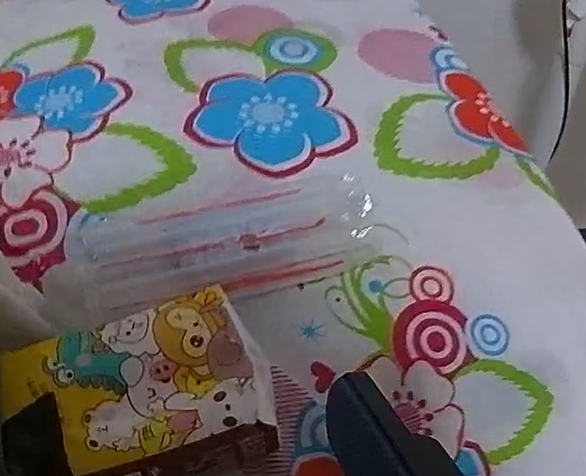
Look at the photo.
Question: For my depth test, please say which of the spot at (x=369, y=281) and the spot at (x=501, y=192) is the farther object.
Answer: the spot at (x=501, y=192)

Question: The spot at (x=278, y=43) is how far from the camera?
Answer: 31.5 cm

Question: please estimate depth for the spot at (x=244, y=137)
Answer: 25.5 cm

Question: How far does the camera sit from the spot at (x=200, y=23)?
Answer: 33.3 cm

